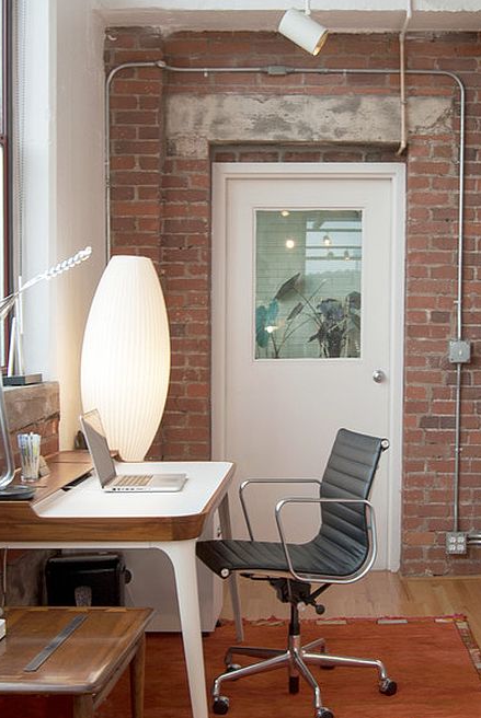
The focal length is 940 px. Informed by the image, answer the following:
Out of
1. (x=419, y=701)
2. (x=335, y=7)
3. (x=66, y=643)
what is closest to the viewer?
(x=66, y=643)

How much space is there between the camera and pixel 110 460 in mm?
3411

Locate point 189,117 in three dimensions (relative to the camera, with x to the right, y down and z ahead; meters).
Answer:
(-0.27, -1.26, 4.87)

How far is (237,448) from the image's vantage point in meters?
5.09

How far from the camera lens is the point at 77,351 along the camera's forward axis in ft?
14.4

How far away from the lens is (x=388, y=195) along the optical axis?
4986 millimetres

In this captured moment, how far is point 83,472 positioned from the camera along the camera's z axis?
11.6ft

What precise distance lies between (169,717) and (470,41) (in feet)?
11.6

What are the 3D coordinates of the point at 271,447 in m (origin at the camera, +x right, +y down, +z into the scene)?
(0.17, 0.47, 5.07)

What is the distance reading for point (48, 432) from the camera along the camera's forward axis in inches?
153

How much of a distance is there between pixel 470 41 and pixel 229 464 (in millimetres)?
2627

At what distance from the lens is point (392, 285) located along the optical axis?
4985 mm

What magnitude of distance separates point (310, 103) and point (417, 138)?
23.1 inches

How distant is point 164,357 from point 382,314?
1.40 meters

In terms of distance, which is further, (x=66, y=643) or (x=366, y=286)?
(x=366, y=286)

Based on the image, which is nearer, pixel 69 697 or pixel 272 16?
pixel 69 697

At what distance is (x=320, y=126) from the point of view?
15.8 feet

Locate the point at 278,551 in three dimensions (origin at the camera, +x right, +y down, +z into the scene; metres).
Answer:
(0.14, 0.71, 3.53)

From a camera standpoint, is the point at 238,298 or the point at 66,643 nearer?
the point at 66,643

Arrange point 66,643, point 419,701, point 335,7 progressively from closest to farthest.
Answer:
point 66,643, point 419,701, point 335,7

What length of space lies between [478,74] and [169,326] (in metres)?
2.06

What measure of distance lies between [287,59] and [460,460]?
2.26 metres

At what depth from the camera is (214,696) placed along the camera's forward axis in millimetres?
3324
